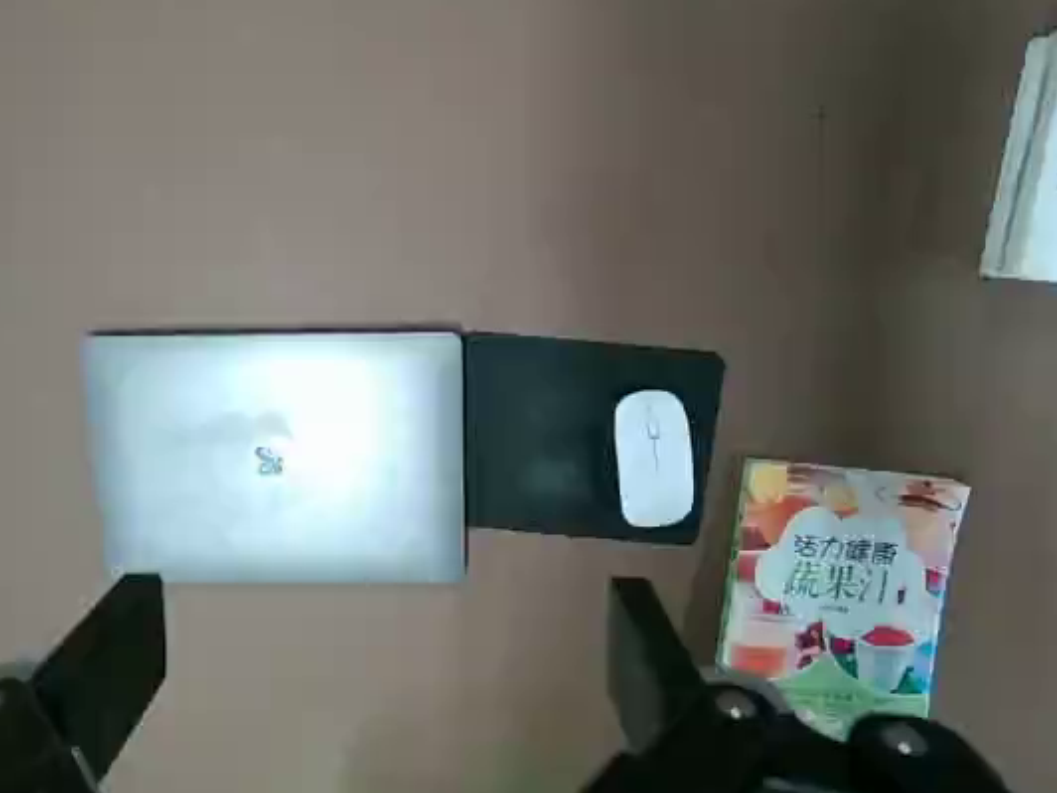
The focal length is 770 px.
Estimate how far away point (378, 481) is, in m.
0.620
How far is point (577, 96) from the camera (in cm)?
56.9
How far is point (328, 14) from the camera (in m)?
0.564
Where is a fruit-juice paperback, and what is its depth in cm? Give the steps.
Pixel: (841, 551)
Edge pixels: (727, 584), (940, 614)
Apparent span = sqrt((940 - 727)**2 + (614 - 584)**2) = 215 px
Real span ~ 17.5 cm
Distance = focal length * real span / apparent span = 770 * 17.5 / 215 = 62.7 cm
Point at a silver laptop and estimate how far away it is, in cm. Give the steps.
Pixel: (263, 458)
Edge pixels: (92, 457), (461, 457)
Apparent span = 461 - 92 = 369 px
Real span ~ 30.2 cm
Distance = focal length * real span / apparent span = 770 * 30.2 / 369 = 63.0 cm
